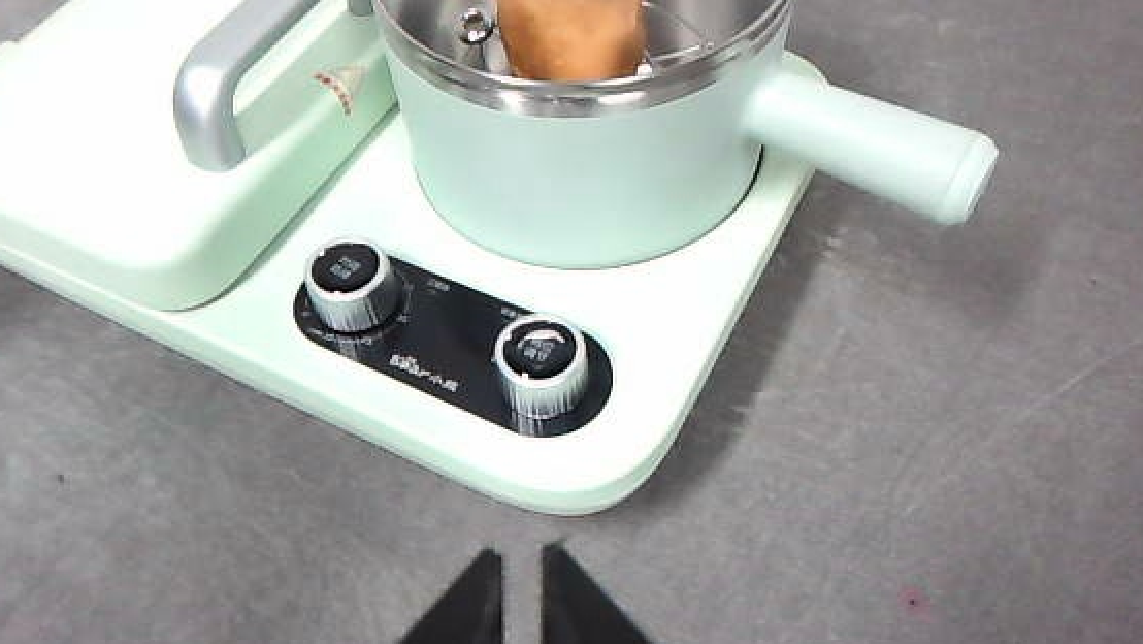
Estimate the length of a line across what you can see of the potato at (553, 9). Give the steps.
Actual span ≈ 5.4 cm
Edge pixels: (498, 9), (640, 9)
Apparent span = 640 − 498 = 142 px
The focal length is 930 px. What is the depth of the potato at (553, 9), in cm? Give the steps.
Distance from the camera = focal length × actual span / apparent span = 930 × 5.4 / 142 = 35.4 cm
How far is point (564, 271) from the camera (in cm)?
37.7
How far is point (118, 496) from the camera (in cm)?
39.6
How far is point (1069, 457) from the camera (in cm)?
37.3
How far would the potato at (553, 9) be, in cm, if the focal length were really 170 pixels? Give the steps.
Distance from the camera = focal length × actual span / apparent span = 170 × 5.4 / 142 = 6.5 cm
